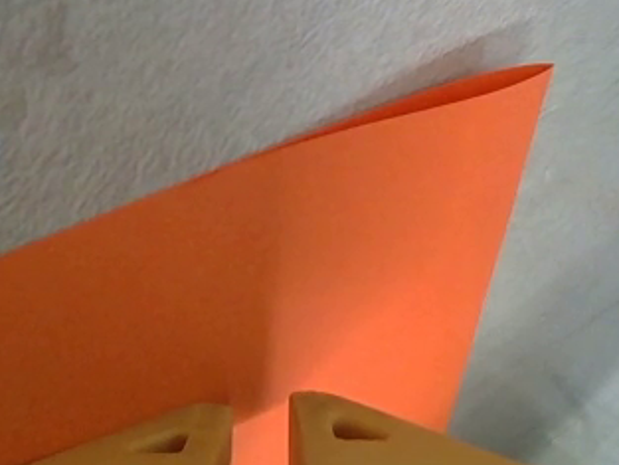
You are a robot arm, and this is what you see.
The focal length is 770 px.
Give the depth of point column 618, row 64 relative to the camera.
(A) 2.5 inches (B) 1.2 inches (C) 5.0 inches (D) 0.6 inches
(C) 5.0 inches
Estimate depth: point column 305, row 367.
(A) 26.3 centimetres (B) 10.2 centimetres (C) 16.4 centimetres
(B) 10.2 centimetres
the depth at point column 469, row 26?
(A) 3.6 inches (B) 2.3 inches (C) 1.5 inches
(A) 3.6 inches
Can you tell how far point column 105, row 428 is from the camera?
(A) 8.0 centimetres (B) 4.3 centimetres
(A) 8.0 centimetres
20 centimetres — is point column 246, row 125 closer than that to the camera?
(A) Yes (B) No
(A) Yes
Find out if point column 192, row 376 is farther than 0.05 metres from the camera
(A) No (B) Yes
(B) Yes
